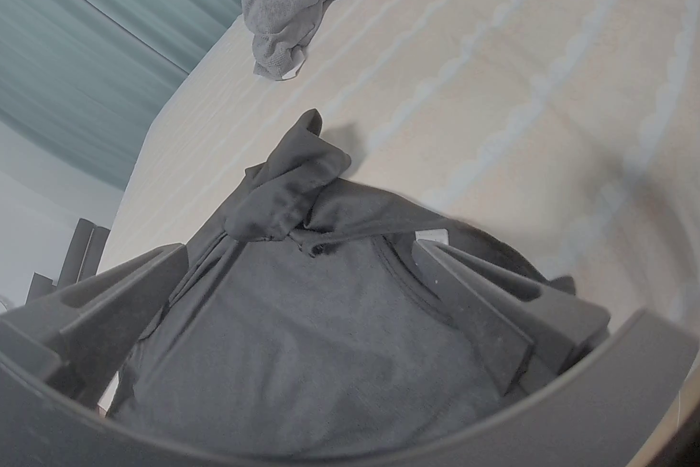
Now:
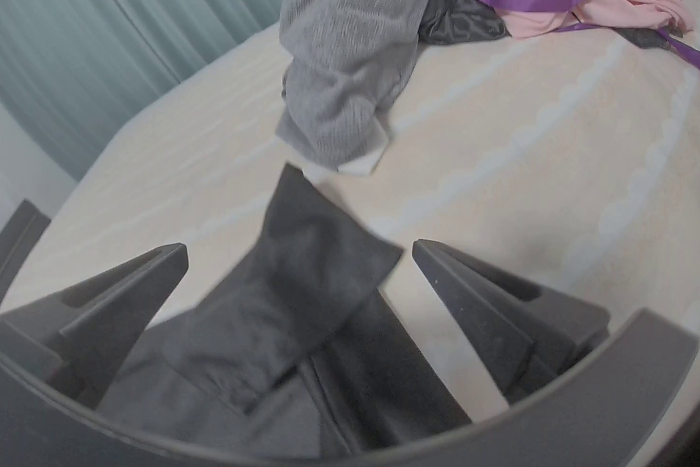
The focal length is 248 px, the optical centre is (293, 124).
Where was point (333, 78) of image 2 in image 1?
[267, 37]
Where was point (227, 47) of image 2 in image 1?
[220, 33]
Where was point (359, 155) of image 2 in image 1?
[290, 69]
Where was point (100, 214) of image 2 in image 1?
[163, 172]
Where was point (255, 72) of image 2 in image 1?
[243, 47]
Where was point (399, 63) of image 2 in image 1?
[312, 18]
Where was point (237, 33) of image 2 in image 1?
[225, 20]
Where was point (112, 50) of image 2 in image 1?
[123, 65]
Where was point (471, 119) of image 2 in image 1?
[338, 36]
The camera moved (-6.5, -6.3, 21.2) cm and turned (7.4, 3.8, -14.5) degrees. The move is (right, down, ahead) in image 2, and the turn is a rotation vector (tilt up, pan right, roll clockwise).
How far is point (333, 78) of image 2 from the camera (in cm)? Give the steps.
Match in image 1: (267, 37)
Lens distortion: small
With the camera's turn undone = (267, 37) rotated by (-7.4, -3.8, 14.5) degrees = (270, 65)
Parallax in x = 270 − 333 = -63 px
Pixels from centre = 270 − 293 = -23 px
Depth = (focal length × move right − pixels from centre × move ahead) / parallax = (248 × (-6.5) − (-23) × 21.2) / (-63) = (-1612 − (-487.6)) / (-63) = -1124.4 / (-63) = 17.8 cm
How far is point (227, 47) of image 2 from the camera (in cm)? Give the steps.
Match in image 1: (220, 33)
Lens distortion: small
With the camera's turn undone = (220, 33) rotated by (-7.4, -3.8, 14.5) degrees = (226, 49)
Parallax in y = 49 − 47 = 2 px, too small to triangulate
Depth by eye ≈ 135.3 cm
